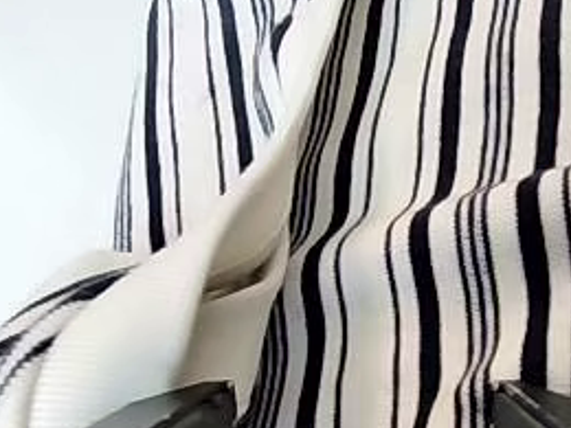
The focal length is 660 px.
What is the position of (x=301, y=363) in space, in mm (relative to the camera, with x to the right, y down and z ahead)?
(3, 28, 127)

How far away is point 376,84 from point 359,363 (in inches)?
2.57

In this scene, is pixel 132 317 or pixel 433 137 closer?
pixel 132 317

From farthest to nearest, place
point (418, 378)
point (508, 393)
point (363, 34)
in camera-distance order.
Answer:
point (363, 34)
point (418, 378)
point (508, 393)

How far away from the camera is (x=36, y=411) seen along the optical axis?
96mm

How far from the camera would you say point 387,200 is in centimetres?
13.9

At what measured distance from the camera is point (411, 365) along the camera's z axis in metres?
0.116

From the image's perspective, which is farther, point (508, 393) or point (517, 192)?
point (517, 192)

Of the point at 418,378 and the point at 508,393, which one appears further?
the point at 418,378

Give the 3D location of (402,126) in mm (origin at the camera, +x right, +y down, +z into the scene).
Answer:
(25, -18, 147)

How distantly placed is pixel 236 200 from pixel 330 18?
0.062 metres

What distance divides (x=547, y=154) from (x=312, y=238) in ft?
0.161

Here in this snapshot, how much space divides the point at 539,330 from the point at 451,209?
3.0 centimetres

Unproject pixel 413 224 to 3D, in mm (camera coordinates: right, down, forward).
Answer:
(24, 2, 127)

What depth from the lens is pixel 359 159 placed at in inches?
5.82

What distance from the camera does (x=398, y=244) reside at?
127mm

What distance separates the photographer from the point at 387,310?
12.3 cm

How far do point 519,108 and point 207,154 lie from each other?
7.5 centimetres

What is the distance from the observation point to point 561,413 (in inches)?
2.84

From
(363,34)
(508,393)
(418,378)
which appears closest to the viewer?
(508,393)

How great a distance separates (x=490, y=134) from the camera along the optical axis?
0.436 feet

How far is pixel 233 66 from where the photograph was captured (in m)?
0.184

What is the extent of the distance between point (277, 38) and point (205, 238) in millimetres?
80
